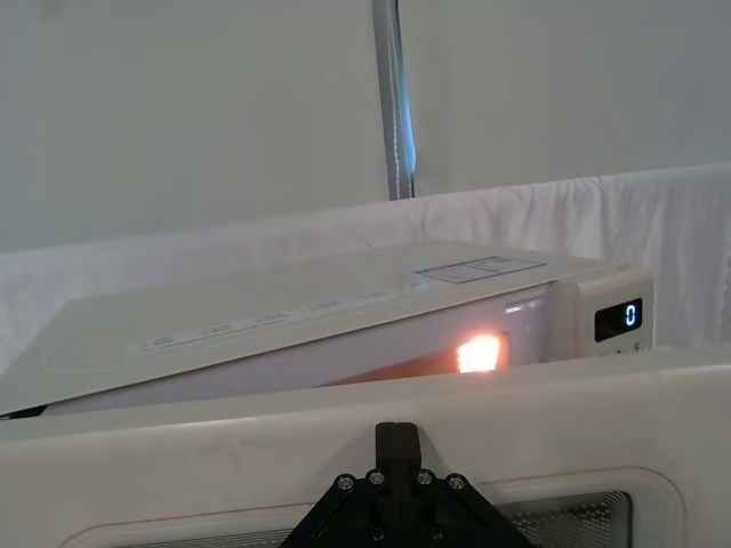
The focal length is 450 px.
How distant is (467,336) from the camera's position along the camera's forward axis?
29.5 centimetres

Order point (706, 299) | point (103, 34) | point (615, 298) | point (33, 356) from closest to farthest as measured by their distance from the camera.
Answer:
point (33, 356) < point (615, 298) < point (103, 34) < point (706, 299)

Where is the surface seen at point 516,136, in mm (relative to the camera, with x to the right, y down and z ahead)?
(335, -314, 1022)

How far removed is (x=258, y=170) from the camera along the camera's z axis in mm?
821

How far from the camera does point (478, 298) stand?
0.984 feet

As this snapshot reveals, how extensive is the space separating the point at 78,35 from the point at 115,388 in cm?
72.0

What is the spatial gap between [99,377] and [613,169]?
121.9cm

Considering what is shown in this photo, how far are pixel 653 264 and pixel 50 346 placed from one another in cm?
97.3

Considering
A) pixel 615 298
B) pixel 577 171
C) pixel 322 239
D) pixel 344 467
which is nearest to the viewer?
pixel 344 467

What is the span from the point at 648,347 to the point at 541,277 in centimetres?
11.2

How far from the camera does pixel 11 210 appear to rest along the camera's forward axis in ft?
2.287

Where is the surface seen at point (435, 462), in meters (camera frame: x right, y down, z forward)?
(0.026, 0.074, 0.176)

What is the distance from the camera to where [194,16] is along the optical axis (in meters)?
0.748

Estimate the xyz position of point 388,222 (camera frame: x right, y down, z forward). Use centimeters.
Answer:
(2.9, -7.5, 64.6)

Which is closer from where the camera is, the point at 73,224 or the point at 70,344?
the point at 70,344

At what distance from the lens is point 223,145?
79.4 centimetres

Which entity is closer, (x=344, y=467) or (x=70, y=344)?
(x=344, y=467)

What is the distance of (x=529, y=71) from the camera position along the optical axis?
1000 millimetres

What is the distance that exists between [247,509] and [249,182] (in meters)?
0.715

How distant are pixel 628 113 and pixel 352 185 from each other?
753 mm

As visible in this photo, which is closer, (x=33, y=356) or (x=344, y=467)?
(x=344, y=467)

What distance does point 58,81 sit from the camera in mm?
694

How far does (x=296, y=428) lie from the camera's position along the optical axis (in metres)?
0.173
